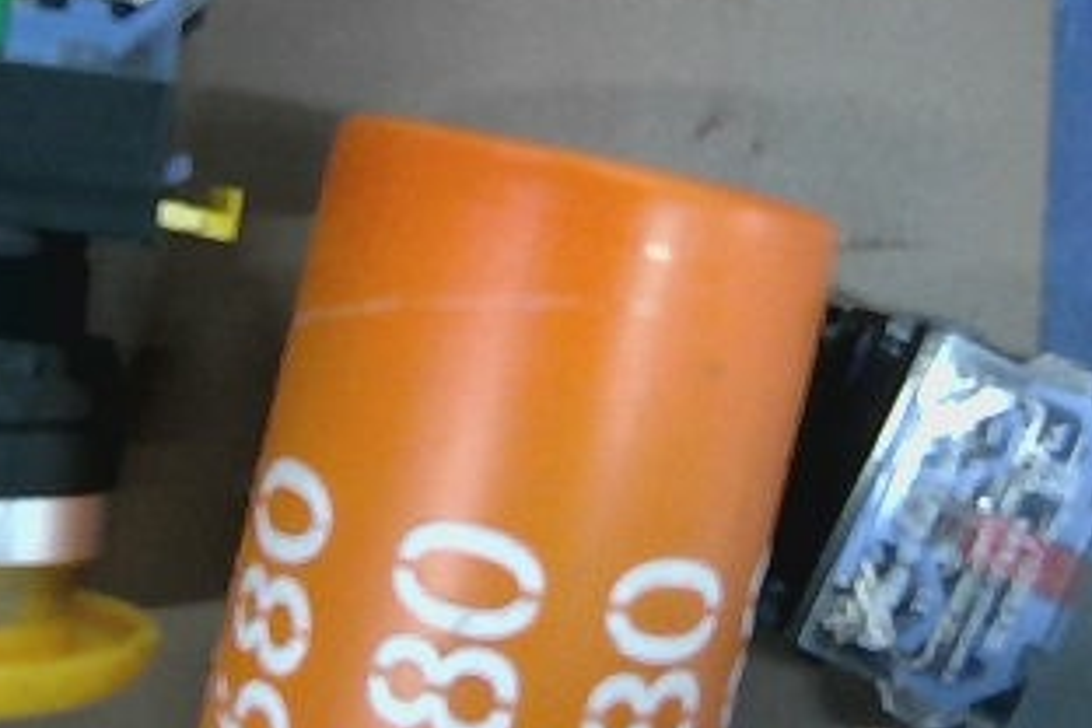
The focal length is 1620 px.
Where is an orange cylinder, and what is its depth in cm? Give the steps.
Pixel: (554, 351)
Endpoints: (231, 587), (728, 704)
Apparent span = sqrt((728 - 231)**2 + (704 - 587)**2) = 511 px
Physical span ~ 4.2 cm
Distance from the camera = focal length * physical span / apparent span = 1620 * 4.2 / 511 = 13.3 cm
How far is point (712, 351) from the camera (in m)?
0.125
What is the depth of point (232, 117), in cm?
16.3
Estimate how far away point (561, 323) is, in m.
0.122
